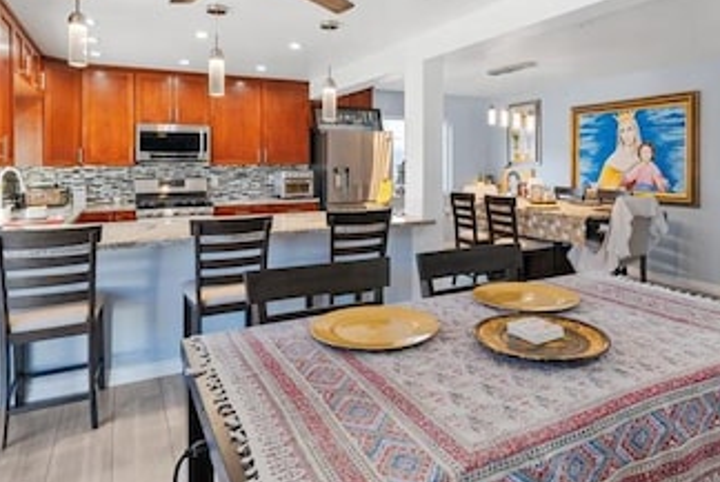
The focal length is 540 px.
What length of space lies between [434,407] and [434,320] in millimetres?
443

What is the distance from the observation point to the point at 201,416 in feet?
3.84

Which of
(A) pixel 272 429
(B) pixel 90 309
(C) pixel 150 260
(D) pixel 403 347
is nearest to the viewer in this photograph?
(A) pixel 272 429

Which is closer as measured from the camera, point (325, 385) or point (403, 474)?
point (403, 474)

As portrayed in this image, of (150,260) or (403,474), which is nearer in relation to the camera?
(403,474)

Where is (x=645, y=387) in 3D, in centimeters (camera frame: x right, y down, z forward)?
(57, 28, 106)

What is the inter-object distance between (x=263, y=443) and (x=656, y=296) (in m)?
1.35

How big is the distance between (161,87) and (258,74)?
1.02 m

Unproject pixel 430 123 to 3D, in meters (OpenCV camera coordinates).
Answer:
(0.54, -0.89, 3.89)

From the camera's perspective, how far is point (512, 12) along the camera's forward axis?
300 centimetres

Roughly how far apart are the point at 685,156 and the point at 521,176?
2247mm

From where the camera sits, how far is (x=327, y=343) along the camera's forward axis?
133 centimetres

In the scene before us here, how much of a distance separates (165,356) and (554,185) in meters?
5.31

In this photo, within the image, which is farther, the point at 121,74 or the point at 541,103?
the point at 541,103

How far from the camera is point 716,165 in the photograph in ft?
16.6

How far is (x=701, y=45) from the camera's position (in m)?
4.27

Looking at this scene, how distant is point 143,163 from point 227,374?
5.19m

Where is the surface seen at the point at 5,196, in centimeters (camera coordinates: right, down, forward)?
(-283, -40, 460)

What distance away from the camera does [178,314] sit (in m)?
3.40

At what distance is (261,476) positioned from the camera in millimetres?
847

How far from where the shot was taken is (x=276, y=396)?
1.10 metres

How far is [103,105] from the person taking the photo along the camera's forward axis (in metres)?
5.56

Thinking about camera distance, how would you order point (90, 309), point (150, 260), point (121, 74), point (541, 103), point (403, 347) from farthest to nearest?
point (541, 103) > point (121, 74) > point (150, 260) > point (90, 309) > point (403, 347)
